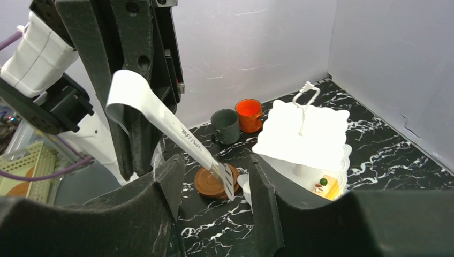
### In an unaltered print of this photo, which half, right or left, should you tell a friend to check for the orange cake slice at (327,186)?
Right.

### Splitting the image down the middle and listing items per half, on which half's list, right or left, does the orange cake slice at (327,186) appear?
Right.

